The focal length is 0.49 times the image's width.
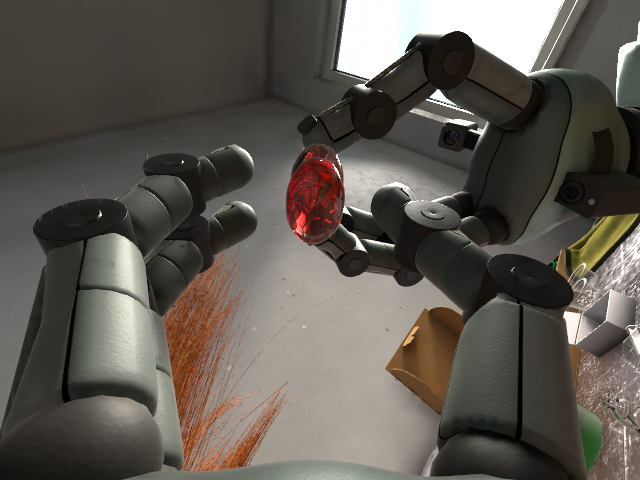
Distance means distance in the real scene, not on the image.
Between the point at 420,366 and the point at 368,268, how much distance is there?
0.586 meters

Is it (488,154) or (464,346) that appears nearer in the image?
(464,346)

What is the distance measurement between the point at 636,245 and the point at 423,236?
2.203 feet

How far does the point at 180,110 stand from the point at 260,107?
45.5 centimetres

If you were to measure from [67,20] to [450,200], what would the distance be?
157.5 cm

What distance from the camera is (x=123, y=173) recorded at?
1163 millimetres

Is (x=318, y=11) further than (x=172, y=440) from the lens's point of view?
Yes

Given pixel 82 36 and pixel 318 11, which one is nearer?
pixel 82 36

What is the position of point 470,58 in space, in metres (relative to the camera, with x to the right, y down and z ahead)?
(0.058, -0.069, 0.123)

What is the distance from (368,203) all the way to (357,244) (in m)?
1.083

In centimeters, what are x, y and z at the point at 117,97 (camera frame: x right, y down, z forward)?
(-87.7, -61.7, 139.6)

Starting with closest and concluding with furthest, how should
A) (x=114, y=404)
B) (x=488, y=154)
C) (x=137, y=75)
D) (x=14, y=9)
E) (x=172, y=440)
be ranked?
(x=114, y=404)
(x=172, y=440)
(x=488, y=154)
(x=14, y=9)
(x=137, y=75)

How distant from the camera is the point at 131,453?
3.8 centimetres

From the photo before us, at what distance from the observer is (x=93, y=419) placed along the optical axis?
3.8cm

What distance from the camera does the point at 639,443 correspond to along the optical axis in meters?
0.308

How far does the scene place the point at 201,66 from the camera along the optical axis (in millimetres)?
1635

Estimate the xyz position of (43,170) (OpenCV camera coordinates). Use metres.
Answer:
(-0.956, -0.240, 1.114)

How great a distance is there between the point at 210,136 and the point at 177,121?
9.22 inches

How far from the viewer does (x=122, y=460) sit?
3.7 centimetres

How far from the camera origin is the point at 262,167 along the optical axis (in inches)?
52.34

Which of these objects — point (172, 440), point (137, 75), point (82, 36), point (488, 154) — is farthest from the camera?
point (137, 75)

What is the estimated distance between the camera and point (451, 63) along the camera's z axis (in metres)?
0.122

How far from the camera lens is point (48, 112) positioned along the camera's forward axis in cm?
123.2
